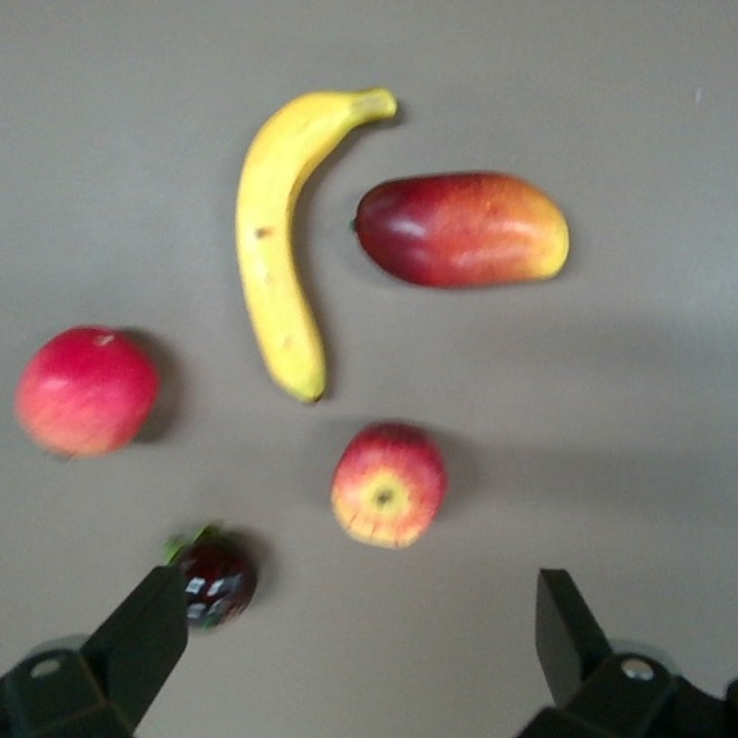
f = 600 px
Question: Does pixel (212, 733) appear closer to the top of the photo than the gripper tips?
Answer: No.

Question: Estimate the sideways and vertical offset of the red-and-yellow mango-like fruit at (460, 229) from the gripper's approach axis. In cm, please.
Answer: Right 4.3 cm; up 12.6 cm.

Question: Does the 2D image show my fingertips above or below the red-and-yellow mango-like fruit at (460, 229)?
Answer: Below.

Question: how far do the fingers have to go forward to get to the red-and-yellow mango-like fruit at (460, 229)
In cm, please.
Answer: 16.8 cm.

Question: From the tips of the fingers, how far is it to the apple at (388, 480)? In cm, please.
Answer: 17.7 cm.

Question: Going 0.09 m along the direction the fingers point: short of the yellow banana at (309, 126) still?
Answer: Yes.

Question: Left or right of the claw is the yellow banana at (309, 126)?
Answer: Left.

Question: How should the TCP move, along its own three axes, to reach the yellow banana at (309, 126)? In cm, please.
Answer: Left 4.1 cm; up 18.9 cm; forward 19.5 cm.

